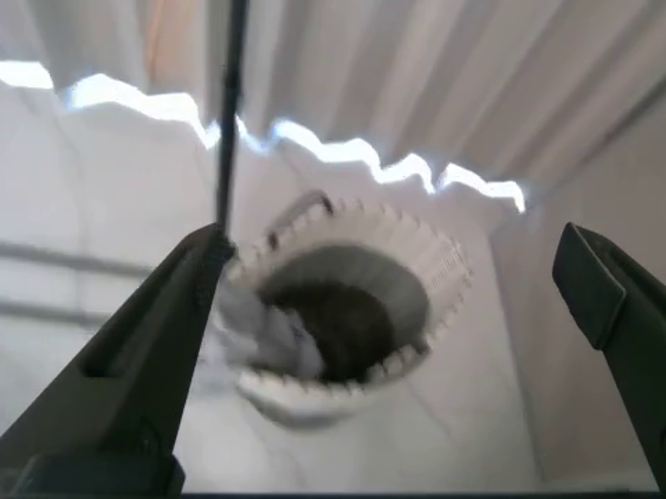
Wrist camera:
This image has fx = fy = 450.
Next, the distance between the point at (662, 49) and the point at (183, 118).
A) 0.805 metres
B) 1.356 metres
B
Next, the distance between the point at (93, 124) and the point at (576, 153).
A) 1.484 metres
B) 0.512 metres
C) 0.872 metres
A
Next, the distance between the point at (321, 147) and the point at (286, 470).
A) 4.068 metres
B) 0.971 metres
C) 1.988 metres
B
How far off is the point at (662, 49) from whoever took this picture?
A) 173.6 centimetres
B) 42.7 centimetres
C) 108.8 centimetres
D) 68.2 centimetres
C
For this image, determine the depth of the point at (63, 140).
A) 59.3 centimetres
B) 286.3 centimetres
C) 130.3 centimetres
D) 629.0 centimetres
C
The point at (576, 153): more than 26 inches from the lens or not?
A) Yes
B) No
A
